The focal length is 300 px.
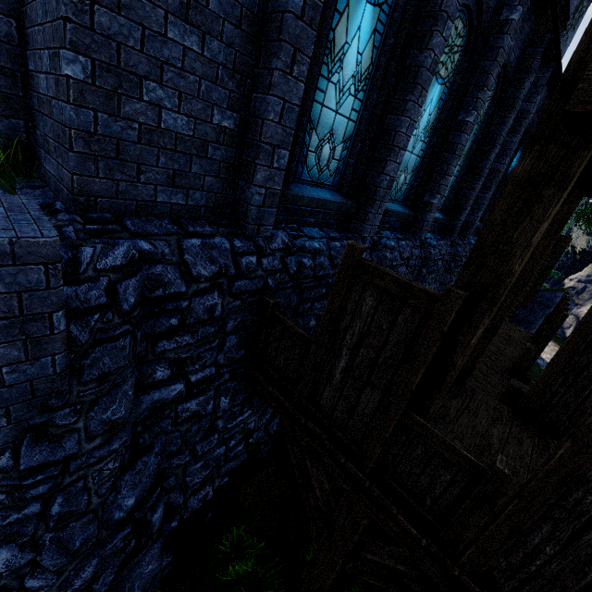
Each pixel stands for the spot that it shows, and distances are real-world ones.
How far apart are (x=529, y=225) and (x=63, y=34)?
3.75 m

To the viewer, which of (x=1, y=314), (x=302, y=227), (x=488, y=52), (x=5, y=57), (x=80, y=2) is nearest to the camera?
(x=1, y=314)

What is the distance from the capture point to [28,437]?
7.80 feet

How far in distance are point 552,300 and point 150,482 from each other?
22231 millimetres

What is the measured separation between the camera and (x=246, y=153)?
12.1 ft

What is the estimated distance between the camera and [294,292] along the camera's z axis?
4914 mm

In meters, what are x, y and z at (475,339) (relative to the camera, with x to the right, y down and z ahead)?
(1.45, 0.35, 2.38)

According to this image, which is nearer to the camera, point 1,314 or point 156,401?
point 1,314

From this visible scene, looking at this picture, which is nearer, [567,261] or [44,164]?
[44,164]

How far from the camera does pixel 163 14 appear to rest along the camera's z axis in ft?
8.63

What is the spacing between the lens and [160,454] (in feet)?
11.7

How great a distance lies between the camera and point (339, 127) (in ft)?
15.9

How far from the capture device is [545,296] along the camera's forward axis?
17594 mm

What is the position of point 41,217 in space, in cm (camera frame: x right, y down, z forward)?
(-184, -57, 214)

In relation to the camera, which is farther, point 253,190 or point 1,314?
point 253,190

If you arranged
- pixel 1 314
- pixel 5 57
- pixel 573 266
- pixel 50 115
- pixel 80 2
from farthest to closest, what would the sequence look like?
pixel 573 266
pixel 5 57
pixel 50 115
pixel 80 2
pixel 1 314

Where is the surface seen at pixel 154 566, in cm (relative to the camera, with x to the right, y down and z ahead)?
(-187, 359, 393)

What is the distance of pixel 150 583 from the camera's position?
155 inches

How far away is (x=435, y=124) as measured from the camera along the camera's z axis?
22.9ft

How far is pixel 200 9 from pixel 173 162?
4.57 ft

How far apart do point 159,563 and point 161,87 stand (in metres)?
5.86

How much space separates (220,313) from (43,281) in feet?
6.38

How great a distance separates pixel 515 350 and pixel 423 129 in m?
8.35
